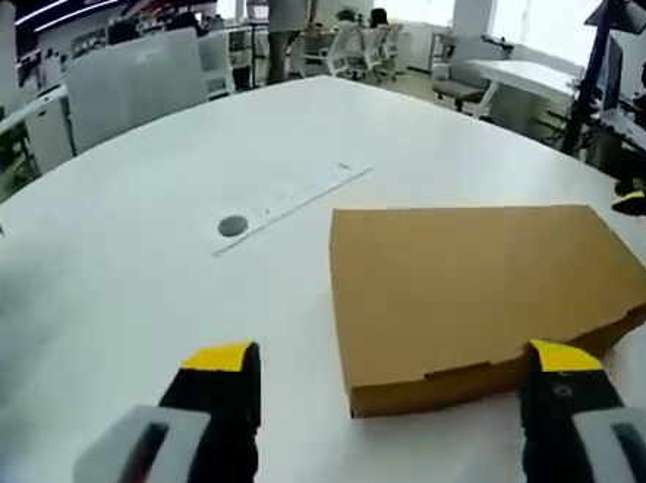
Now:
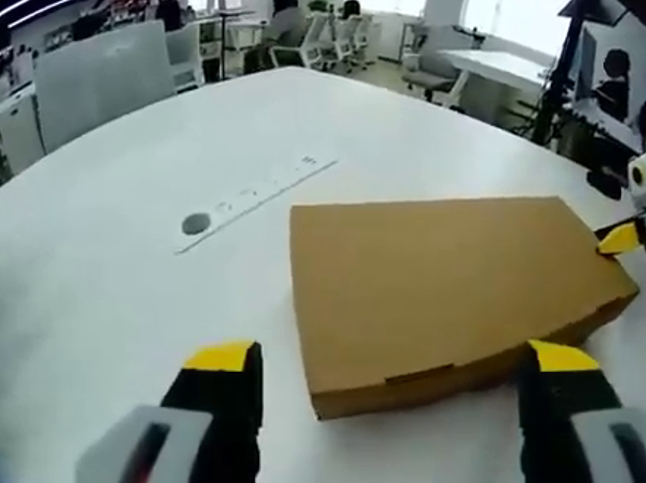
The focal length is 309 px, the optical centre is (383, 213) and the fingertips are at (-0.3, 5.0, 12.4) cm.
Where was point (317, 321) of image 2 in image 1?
[354, 320]
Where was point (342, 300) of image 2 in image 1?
[383, 300]
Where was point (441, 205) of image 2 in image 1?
[478, 212]
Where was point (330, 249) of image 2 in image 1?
[372, 251]
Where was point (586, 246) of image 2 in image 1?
[616, 253]
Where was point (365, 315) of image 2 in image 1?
[405, 314]
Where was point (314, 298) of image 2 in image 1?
[352, 299]
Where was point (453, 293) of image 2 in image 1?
[489, 296]
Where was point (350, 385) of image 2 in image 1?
[388, 381]
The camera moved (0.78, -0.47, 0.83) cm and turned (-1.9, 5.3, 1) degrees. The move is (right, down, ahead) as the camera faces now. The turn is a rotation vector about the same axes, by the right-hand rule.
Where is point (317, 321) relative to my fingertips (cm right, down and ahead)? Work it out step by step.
In image 1: (354, 320)
Lens distortion: too large to triangulate
Depth by eye ~ 17.0 cm
Right of the camera ~ -3.9 cm
Down from the camera ~ 6.3 cm
Offset = (right, down, depth) - fingertips = (-3.9, 6.3, 17.0) - (-0.3, 5.0, 12.4) = (-3.6, 1.3, 4.6) cm
Between the fingers? no
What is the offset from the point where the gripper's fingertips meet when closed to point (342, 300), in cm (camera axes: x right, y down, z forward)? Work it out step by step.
In image 1: (383, 300)
Lens distortion: too large to triangulate
Depth by eye ~ 18.5 cm
Right of the camera ~ -2.6 cm
Down from the camera ~ 5.4 cm
Offset = (right, down, depth) - fingertips = (-2.6, 5.4, 18.5) - (-0.3, 5.0, 12.4) = (-2.3, 0.4, 6.1) cm
Between the fingers? no
